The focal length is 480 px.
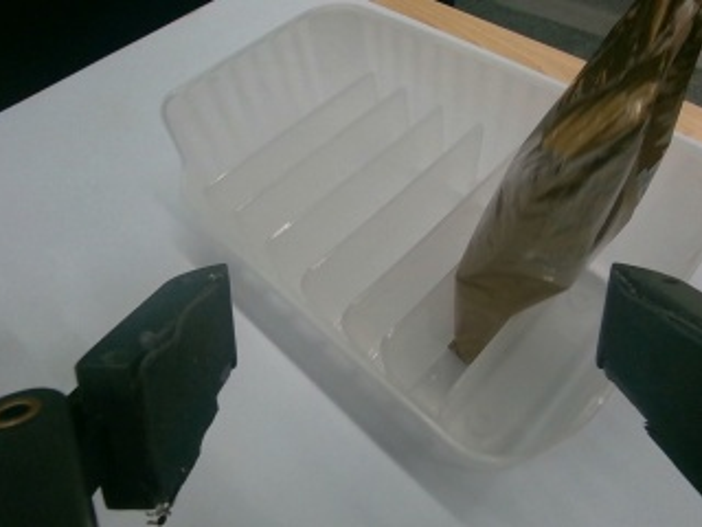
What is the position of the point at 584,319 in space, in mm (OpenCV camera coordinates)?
(123, 29, 243)

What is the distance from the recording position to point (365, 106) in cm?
29.0

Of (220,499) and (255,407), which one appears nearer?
(220,499)

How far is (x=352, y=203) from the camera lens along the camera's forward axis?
0.854 feet

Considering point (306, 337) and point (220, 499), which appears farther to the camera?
point (306, 337)

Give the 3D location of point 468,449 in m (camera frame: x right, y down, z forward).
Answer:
(0.054, 0.085, 0.215)

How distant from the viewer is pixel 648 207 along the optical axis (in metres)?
0.205

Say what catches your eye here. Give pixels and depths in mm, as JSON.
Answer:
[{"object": "tray", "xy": [275, 88], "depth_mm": 281}, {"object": "pouch", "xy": [571, 187], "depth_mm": 115}]

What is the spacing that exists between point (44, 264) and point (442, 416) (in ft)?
0.867

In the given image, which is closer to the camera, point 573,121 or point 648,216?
point 573,121

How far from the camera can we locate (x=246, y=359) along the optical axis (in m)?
0.258

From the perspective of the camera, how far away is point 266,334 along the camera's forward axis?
0.264 m

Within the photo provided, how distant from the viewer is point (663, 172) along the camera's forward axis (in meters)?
0.191

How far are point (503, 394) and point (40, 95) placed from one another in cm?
44.9

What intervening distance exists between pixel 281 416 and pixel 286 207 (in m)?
0.106

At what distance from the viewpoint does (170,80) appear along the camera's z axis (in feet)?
1.366

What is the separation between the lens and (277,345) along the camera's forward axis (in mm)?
260

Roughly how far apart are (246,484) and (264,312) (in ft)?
0.293
